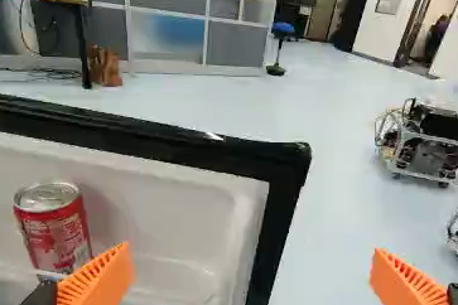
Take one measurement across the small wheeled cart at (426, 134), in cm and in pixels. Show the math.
Actual span ≈ 47.7 cm
Edge pixels: (417, 178), (433, 105)
Span in pixels = √((433 − 417)² + (178 − 105)²) = 75 px
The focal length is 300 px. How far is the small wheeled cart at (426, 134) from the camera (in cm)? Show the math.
Distance from the camera = focal length × actual span ÷ span in pixels = 300 × 47.7 ÷ 75 = 190.8 cm
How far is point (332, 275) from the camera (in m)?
1.235
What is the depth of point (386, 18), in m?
7.044
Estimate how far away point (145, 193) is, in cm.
31.0
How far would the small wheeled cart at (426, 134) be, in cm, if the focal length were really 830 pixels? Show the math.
Distance from the camera = focal length × actual span ÷ span in pixels = 830 × 47.7 ÷ 75 = 527.9 cm
